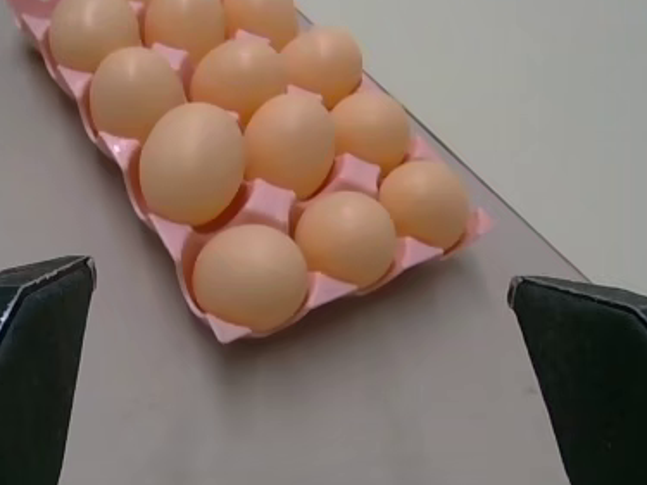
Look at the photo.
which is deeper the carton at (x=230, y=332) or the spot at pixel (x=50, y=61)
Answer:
Of the carton at (x=230, y=332) and the spot at pixel (x=50, y=61), the camera is farther from the spot at pixel (x=50, y=61).
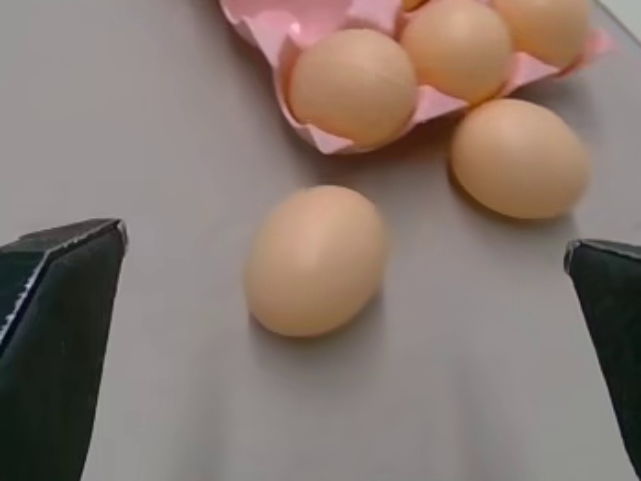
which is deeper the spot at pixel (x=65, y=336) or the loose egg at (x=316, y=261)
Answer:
Of the spot at pixel (x=65, y=336) and the loose egg at (x=316, y=261), the camera is farther from the loose egg at (x=316, y=261).
